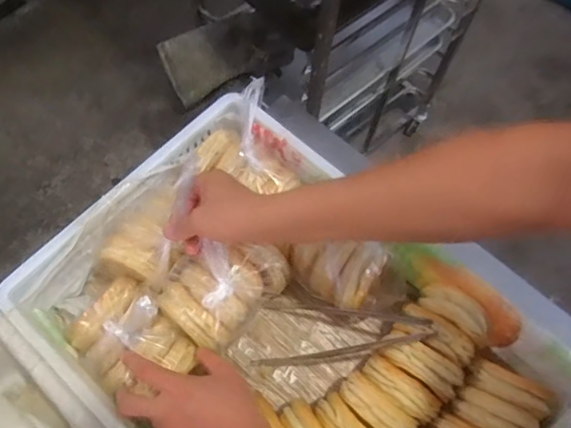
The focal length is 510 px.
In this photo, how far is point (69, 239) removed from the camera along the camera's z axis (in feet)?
2.072

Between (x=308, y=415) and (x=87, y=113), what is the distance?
1506 millimetres

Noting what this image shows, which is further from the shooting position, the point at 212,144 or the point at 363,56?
the point at 363,56

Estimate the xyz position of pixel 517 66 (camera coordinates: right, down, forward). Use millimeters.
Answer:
(886, -562, 1957)

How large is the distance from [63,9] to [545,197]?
1.885m

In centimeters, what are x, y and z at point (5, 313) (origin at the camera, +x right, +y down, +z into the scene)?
(-32.1, 11.4, 58.0)

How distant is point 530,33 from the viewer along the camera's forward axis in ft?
6.632

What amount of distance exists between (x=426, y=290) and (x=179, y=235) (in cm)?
32.5

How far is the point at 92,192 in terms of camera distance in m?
1.653

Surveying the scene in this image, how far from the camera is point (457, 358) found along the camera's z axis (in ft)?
1.997

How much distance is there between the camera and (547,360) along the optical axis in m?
0.612

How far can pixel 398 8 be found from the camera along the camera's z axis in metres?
1.259

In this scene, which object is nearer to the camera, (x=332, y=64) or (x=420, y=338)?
(x=420, y=338)

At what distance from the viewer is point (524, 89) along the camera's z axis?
192.8 cm

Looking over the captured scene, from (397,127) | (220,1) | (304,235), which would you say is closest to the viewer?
(304,235)

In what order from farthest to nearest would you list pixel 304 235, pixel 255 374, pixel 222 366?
pixel 255 374
pixel 222 366
pixel 304 235

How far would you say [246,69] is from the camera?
4.076ft

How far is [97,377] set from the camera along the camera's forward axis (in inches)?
23.16

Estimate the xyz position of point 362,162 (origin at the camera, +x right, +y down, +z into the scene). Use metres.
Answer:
(0.127, -0.085, 0.846)

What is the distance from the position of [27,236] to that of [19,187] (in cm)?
17.1

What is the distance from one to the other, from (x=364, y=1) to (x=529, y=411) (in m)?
0.802

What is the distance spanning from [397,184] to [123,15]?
66.97 inches

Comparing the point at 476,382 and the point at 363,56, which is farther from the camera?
the point at 363,56
